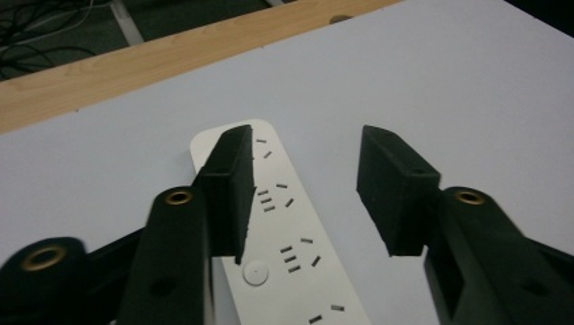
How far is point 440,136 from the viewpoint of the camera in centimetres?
29.2

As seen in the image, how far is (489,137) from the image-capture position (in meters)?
0.296

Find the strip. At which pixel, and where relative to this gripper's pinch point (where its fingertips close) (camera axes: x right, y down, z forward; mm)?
(284, 249), offset (-6, 58, 73)

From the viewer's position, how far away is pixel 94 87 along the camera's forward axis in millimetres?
309

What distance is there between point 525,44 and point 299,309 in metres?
0.468

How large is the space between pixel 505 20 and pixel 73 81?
0.576m

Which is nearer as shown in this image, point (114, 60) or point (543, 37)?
point (114, 60)

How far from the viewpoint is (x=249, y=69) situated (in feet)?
1.048

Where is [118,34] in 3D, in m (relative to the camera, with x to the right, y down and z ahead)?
(-0.835, -0.634, 1.442)

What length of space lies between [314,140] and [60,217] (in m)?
0.210

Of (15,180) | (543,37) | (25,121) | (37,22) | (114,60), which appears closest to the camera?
(15,180)

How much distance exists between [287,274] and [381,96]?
0.222 meters

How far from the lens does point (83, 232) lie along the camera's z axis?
20.8cm

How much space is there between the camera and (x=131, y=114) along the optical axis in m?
0.270

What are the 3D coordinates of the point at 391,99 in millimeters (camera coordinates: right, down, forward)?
(112, -68, 315)

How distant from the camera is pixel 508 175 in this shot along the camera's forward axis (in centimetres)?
27.1

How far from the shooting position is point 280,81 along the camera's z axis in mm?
314

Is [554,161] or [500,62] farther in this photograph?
[500,62]
